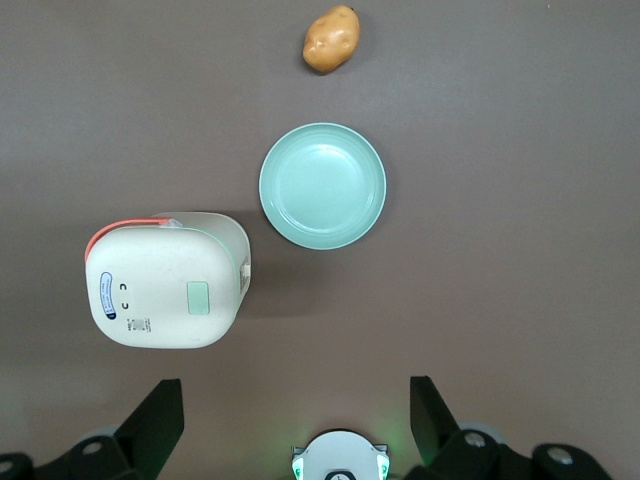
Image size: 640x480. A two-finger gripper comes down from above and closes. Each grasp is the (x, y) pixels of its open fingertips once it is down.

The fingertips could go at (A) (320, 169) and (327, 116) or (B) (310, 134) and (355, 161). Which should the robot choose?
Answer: A

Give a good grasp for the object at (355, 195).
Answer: [[317, 169], [357, 128]]

